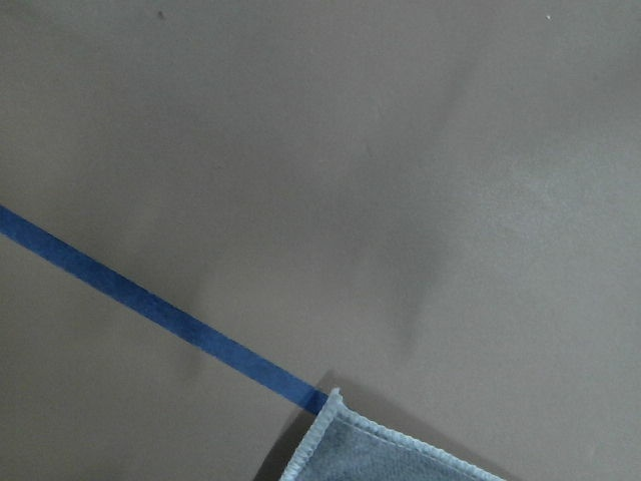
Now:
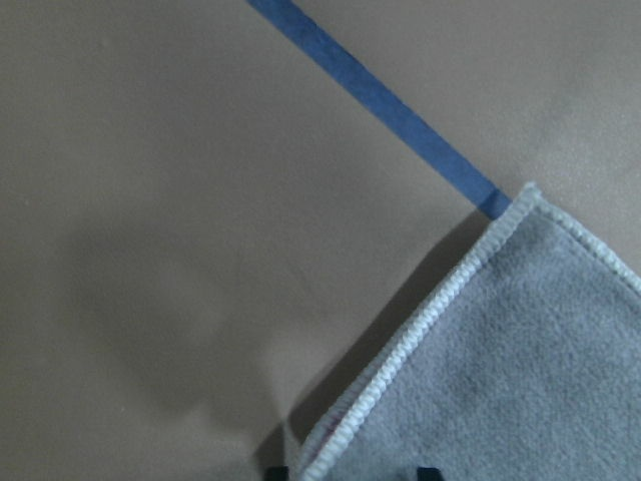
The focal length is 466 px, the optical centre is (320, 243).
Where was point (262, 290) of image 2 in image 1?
out of view
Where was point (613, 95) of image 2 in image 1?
[399, 295]
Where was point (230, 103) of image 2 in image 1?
[88, 367]
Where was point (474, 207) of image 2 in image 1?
[300, 409]
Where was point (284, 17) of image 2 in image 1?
[122, 291]
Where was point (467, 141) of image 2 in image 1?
[285, 357]
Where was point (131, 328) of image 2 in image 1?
out of view
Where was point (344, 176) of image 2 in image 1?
[188, 406]
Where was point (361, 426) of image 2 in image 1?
out of view
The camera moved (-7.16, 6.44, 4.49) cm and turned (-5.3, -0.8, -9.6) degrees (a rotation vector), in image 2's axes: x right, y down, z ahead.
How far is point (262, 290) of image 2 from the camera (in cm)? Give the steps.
Match in image 1: out of view, so can't triangulate
Depth ~ 16.1 cm
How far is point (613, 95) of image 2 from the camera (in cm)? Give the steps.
Match in image 1: (399, 295)
Lens distortion: small
With the camera's turn undone = (399, 295) rotated by (5.3, 0.8, 9.6) degrees = (399, 265)
Parallax in x = 399 - 613 = -214 px
Pixels from centre = 399 - 320 = 79 px
Depth = (focal length * move right - pixels from centre * move ahead) / parallax = (466 * (-7.16) - 79 * 4.49) / (-214) = (-3336.56 - 354.71) / (-214) = -3691.27 / (-214) = 17.2 cm
